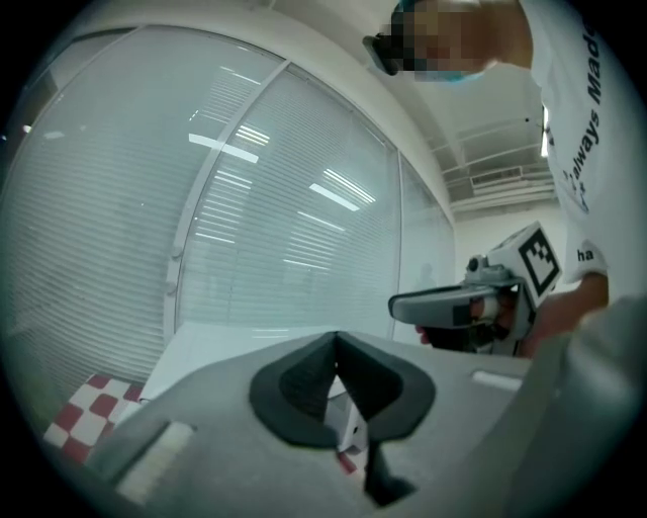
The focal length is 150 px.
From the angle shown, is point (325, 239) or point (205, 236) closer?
point (205, 236)

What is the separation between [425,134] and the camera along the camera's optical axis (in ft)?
6.437

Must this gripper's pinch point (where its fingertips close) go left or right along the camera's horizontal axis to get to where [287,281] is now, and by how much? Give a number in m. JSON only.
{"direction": "left", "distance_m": 0.163}

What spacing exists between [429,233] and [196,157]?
6.886 feet

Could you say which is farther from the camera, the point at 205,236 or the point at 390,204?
the point at 390,204

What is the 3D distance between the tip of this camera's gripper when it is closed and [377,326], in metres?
1.007

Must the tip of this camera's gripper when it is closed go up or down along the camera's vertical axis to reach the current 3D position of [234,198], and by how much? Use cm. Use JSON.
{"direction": "up", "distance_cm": 27.9}

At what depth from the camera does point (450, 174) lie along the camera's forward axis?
7.952 ft

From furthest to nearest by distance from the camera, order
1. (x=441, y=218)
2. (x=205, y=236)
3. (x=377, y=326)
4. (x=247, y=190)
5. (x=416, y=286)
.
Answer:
(x=441, y=218)
(x=416, y=286)
(x=377, y=326)
(x=247, y=190)
(x=205, y=236)

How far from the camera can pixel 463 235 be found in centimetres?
258.4

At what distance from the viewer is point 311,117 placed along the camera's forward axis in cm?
72.0

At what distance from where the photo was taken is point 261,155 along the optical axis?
56.5 centimetres

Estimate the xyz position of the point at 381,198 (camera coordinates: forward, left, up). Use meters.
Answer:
(1.045, -0.421, 0.437)

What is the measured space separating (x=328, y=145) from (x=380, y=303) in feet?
3.474

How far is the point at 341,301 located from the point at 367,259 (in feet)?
1.025

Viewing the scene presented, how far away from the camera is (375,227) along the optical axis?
3.211ft

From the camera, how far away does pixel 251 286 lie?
0.543 metres

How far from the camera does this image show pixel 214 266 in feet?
1.541

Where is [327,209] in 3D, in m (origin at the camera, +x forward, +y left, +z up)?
(0.756, -0.013, 0.245)

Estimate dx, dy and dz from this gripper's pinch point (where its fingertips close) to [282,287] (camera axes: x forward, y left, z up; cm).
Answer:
(50.4, 18.2, -7.1)

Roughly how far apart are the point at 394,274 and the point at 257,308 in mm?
966

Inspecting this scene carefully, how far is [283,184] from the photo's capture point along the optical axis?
62.6 centimetres

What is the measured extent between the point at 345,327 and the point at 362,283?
0.269m

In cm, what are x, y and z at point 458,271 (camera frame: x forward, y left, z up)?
(250.0, -270.8, -27.8)

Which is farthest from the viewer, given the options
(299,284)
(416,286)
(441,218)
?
(441,218)

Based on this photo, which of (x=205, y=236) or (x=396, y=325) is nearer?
(x=205, y=236)

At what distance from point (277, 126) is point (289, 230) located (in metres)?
0.539
